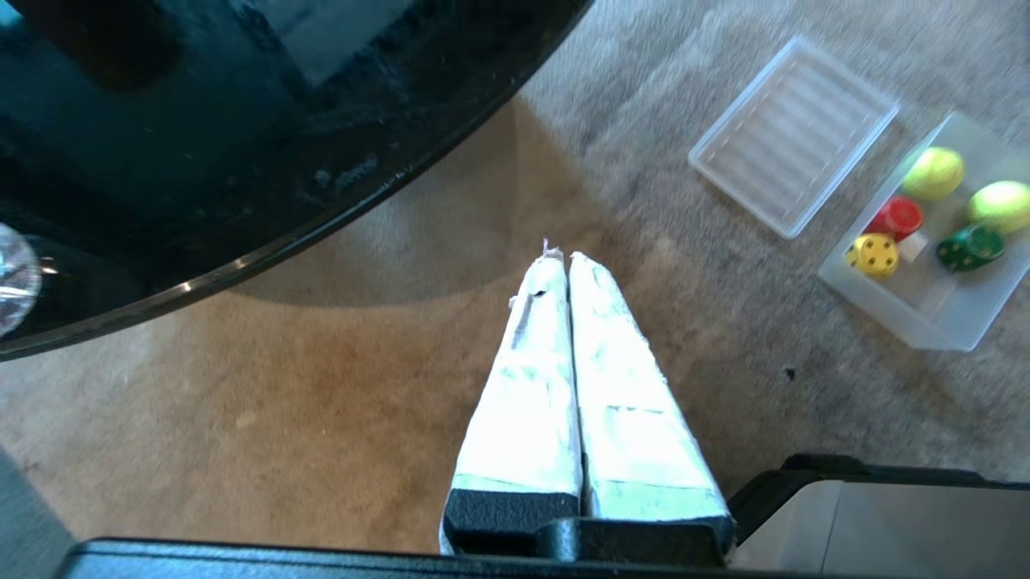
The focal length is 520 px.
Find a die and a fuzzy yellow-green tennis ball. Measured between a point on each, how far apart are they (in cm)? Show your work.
Die: at (871, 256), depth ≈ 65.0 cm
Fuzzy yellow-green tennis ball: at (931, 182), depth ≈ 67.4 cm
Difference across the image ≈ 13.9 cm
Depth difference = 67.4 - 65.0 = 2.4 cm
Distance = sqrt(difference across the image^2 + depth difference^2) = sqrt(13.9^2 + 2.4^2) = 14.1 cm
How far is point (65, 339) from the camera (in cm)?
24.8
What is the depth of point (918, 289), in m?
0.69
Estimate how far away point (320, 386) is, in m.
0.68
